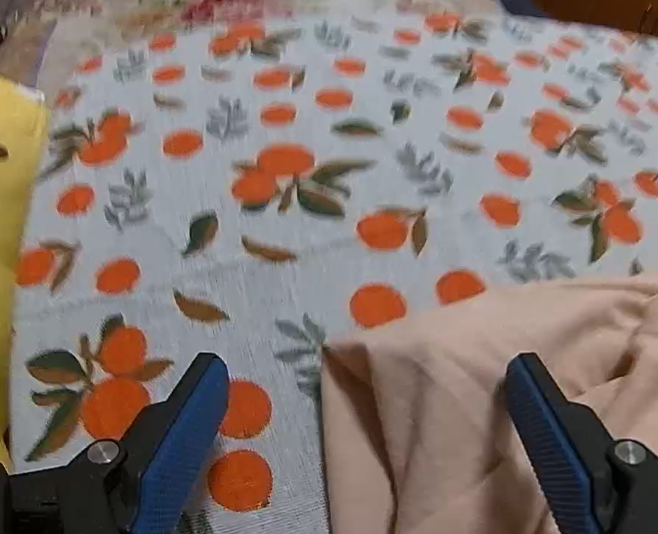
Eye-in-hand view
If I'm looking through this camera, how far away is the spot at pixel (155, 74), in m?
0.245 metres
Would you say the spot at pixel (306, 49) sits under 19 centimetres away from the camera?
no
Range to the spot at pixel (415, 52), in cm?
27.2 centimetres
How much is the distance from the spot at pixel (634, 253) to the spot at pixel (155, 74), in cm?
28.4 centimetres
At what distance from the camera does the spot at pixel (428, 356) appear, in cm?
12.6 centimetres
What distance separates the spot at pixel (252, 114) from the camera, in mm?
224 millimetres
